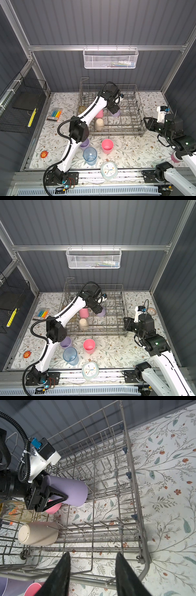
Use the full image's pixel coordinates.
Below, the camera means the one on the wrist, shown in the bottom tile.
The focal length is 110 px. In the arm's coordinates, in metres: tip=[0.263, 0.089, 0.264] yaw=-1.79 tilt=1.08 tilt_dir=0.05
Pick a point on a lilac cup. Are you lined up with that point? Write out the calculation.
Lilac cup: at (73, 490)
Where the gripper would land if it went straight down: (135, 564)
Error right in the image ≈ -0.126 m
Error up in the image ≈ 0.184 m
Image right, in the arm's axes = (cos(yaw), sin(yaw)) = (cos(-1.79), sin(-1.79)) = (-0.217, -0.976)
Image up, in the arm's axes = (-sin(yaw), cos(yaw)) = (0.976, -0.217)
Move = error right × image right + error up × image up = -0.126 × (-0.217, -0.976) + 0.184 × (0.976, -0.217) = (0.207, 0.083) m
Goal = tip + move = (0.263, 0.089) + (0.207, 0.083) = (0.470, 0.172) m
Length of the move = √(0.207² + 0.083²) = 0.223 m
Lined up (within 0.02 m)? 0.223 ≥ 0.02, so no
